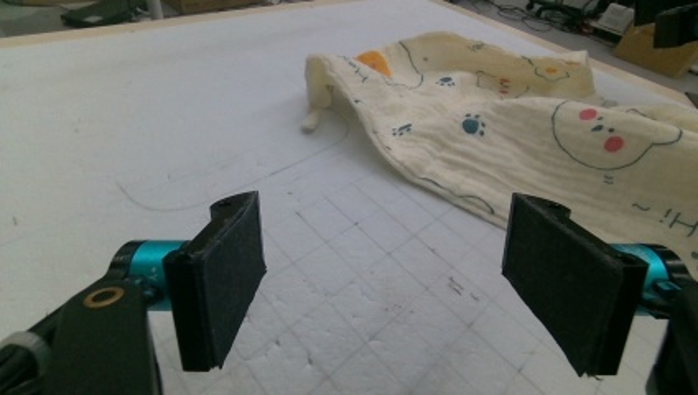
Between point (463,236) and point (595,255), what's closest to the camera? Point (595,255)
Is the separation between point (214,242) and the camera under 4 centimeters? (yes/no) No
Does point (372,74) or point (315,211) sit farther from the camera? Point (372,74)
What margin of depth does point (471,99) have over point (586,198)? ~7.9 centimeters
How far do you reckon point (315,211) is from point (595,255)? ~13.6 centimeters
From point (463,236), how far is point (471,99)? ~14.5 centimeters
